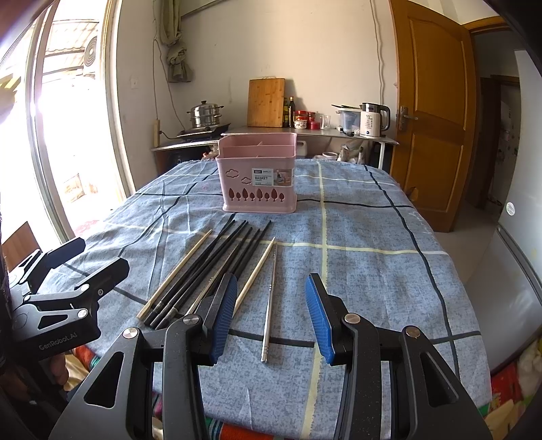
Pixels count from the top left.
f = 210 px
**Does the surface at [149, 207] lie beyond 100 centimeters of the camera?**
Nope.

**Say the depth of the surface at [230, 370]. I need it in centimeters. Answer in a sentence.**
The surface at [230, 370] appears at a camera distance of 15.9 centimeters.

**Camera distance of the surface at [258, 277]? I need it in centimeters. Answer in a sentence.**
Seen from the camera, the surface at [258, 277] lies at a depth of 26.4 centimeters.

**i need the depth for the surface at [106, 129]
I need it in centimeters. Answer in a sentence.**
The surface at [106, 129] lies at roughly 106.2 centimeters from the camera.

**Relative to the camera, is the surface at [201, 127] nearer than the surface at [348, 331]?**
Nope.

